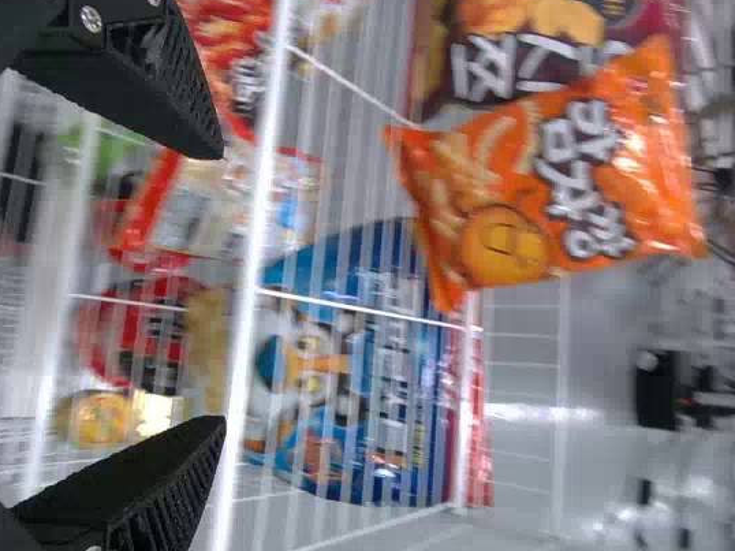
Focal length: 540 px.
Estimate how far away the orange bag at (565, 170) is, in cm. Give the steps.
True span ≈ 21.2 cm
Opposite edges: (417, 203), (685, 144)
Span in the image = √((685 - 417)² + (203 - 144)²) = 274 px
Distance from the camera = focal length · true span / span in the image = 540 · 21.2 / 274 = 41.8 cm
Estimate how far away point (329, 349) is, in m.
0.50
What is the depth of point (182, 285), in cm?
58.8
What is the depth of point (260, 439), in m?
0.52
